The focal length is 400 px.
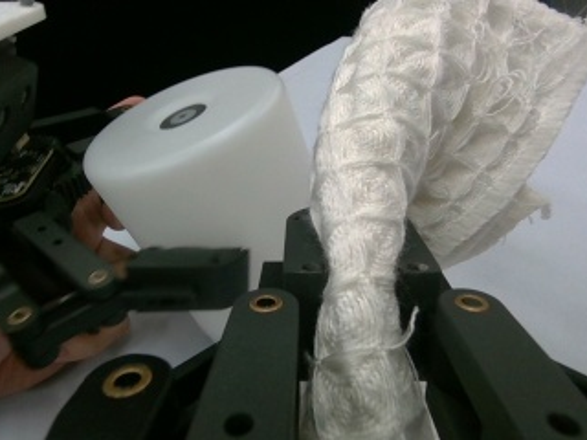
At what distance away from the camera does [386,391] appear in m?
0.069

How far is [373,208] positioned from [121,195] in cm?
9.3

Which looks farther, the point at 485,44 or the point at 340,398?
the point at 485,44

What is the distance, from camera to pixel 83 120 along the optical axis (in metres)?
0.195

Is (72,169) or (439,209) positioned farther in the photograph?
(72,169)

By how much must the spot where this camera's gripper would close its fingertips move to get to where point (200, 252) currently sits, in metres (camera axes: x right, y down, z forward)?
(-0.047, 0.005, 0.030)

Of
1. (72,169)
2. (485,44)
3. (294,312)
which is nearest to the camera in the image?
(294,312)

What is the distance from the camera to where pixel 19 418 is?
0.234 meters

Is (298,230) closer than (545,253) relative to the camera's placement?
Yes

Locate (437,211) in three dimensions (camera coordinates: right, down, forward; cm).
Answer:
(4.2, -0.2, 11.6)

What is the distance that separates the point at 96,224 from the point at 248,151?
3.86 inches

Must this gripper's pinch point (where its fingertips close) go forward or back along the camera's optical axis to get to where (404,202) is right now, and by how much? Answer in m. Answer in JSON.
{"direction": "back", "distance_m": 0.027}

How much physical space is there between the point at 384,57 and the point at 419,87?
0.034ft

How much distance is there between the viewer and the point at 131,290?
0.135 m

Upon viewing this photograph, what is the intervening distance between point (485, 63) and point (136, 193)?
11.1 centimetres

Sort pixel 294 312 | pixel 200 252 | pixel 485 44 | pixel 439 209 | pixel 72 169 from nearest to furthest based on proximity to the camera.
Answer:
1. pixel 294 312
2. pixel 485 44
3. pixel 439 209
4. pixel 200 252
5. pixel 72 169

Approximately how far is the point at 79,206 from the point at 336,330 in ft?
0.499

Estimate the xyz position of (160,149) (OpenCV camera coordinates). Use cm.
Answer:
(-4.5, -2.4, 13.7)

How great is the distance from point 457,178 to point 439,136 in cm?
2.0

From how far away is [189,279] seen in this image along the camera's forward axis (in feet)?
0.447

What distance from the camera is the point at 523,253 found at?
0.657 ft

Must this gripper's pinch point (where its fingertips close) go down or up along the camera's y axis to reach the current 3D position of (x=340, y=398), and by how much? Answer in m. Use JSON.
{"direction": "down", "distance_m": 0.025}

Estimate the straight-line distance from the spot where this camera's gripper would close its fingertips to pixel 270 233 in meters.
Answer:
0.050

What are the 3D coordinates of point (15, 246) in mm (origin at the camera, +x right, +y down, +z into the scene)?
(-101, 10, 150)

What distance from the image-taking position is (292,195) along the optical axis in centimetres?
15.7

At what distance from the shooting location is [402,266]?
82 mm

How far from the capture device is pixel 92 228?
19.0 cm
